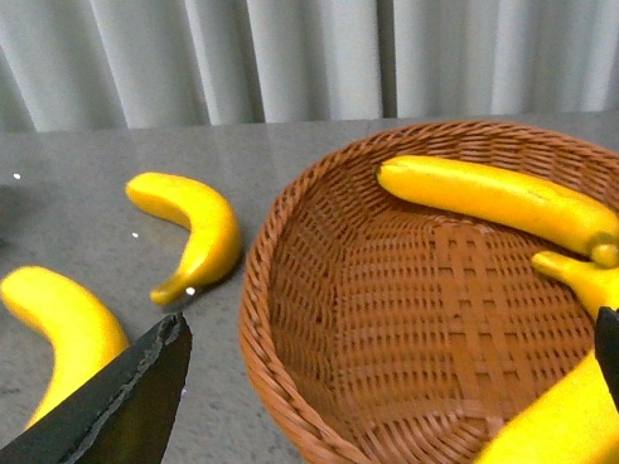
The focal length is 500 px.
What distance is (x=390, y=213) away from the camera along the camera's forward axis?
1.323ft

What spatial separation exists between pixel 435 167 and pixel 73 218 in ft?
1.118

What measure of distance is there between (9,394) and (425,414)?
24.4 cm

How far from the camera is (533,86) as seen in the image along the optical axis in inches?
23.48

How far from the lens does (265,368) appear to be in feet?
0.689

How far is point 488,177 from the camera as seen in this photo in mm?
360

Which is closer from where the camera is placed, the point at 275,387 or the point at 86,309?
the point at 275,387

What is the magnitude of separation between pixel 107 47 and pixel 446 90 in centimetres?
42.7

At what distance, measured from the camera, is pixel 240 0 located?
612mm

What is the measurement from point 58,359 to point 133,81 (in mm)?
465

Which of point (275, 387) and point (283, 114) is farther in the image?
point (283, 114)

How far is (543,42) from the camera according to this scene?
0.568 meters

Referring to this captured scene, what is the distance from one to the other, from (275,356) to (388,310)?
11.8cm

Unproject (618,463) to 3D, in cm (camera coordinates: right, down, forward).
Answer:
(11.8, 8.9, 18.8)

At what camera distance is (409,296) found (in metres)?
0.322

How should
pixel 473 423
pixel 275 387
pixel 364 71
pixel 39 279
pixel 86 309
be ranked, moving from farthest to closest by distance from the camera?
pixel 364 71 > pixel 39 279 > pixel 86 309 > pixel 473 423 > pixel 275 387

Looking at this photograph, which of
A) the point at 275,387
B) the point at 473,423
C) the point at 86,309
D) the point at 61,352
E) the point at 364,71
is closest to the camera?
the point at 275,387

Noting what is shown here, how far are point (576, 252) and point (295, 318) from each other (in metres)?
0.189

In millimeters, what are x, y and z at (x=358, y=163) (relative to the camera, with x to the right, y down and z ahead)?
(39, -54, 394)

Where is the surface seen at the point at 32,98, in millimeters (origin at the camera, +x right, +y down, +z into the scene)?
(-379, -183, 696)

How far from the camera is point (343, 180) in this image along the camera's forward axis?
386 millimetres

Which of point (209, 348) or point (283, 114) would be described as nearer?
point (209, 348)

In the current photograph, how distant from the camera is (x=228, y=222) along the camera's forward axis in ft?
1.280
